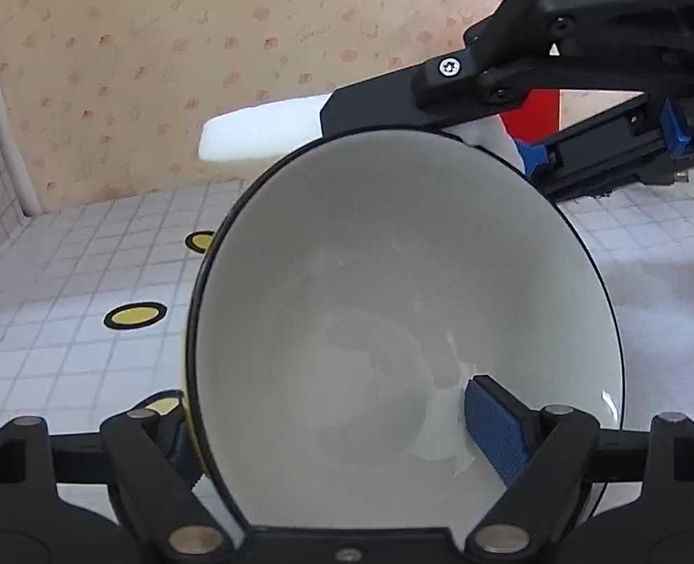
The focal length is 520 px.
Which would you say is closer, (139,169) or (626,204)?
(626,204)

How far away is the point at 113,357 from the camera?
0.21m

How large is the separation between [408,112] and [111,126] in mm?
282

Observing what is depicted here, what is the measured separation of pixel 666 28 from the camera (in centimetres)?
8.7

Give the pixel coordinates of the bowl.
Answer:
[394, 312]

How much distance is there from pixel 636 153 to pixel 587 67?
0.07 m

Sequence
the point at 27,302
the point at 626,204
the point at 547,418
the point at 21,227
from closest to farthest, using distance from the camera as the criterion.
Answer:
the point at 547,418
the point at 27,302
the point at 626,204
the point at 21,227

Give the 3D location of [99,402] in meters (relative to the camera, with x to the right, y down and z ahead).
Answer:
(-0.102, 0.050, 0.192)

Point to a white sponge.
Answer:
[258,134]

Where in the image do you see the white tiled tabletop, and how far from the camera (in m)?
(39,312), 0.247 m

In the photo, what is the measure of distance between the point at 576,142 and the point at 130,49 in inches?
11.06

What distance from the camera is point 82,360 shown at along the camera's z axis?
214mm

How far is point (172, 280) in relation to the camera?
0.26 metres

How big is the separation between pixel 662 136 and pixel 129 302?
24.7 centimetres

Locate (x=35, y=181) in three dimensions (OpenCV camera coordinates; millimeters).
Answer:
(-241, -76, 344)

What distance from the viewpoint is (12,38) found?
27.6 centimetres

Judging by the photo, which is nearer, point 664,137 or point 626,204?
point 664,137

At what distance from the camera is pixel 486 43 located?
0.341 ft

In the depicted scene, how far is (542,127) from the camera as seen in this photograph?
29.5 centimetres

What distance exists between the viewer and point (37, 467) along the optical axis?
69 mm
